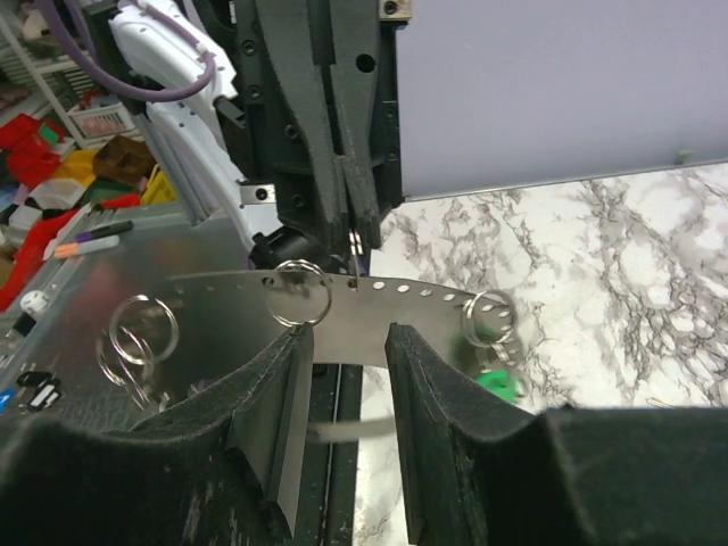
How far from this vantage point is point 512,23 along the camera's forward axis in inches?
23.85

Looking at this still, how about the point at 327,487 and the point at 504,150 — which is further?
the point at 504,150

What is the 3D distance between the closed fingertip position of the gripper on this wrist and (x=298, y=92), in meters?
0.091

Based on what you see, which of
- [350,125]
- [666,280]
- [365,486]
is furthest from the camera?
[666,280]

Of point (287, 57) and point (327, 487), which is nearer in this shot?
point (287, 57)

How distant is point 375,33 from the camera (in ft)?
0.578

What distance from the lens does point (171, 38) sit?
387mm

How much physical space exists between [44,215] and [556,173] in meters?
2.285

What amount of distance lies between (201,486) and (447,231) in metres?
0.640

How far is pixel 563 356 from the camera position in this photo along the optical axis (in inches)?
19.23

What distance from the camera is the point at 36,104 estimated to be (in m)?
2.200

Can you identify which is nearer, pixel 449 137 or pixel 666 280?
pixel 666 280

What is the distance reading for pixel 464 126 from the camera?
2.339 feet

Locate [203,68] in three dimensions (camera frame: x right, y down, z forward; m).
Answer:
(-0.137, -0.173, 0.368)

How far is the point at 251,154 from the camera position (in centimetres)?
20.7

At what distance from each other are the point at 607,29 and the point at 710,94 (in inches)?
7.96

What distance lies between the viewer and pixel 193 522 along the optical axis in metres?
0.061

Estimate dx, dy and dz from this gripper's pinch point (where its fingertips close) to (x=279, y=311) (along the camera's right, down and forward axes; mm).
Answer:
(-28, -6, 24)

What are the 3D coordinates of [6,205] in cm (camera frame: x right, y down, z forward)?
(-167.1, -32.8, 203.7)

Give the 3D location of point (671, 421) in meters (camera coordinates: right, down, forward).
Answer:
(0.022, 0.011, 0.032)

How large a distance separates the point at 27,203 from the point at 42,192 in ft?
0.357

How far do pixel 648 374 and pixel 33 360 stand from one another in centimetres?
80.9

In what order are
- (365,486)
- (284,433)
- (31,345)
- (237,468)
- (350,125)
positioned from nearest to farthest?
(237,468)
(284,433)
(350,125)
(365,486)
(31,345)

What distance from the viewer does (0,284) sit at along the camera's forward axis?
173.6 centimetres

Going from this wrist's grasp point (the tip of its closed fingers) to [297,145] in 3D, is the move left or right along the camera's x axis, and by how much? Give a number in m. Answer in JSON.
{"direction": "left", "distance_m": 0.024}

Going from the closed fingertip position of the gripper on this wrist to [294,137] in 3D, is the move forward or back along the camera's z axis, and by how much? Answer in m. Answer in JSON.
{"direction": "forward", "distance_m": 0.041}

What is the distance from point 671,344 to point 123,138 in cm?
250.8
